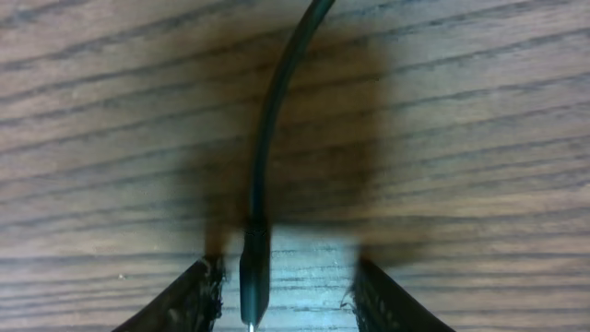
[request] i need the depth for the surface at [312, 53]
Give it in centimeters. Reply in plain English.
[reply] The surface at [312, 53] has a depth from the camera of 7.7 cm.
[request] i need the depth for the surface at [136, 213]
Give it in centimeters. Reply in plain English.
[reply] The surface at [136, 213] has a depth from the camera of 9.4 cm.
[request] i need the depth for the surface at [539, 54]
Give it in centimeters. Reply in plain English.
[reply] The surface at [539, 54] has a depth from the camera of 7.5 cm.
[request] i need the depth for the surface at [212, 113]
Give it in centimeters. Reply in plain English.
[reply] The surface at [212, 113] has a depth from the camera of 8.3 cm.
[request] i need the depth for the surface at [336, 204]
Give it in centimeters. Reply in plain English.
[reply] The surface at [336, 204] has a depth from the camera of 9.0 cm.
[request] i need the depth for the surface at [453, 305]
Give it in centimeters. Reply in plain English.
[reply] The surface at [453, 305] has a depth from the camera of 10.1 cm.
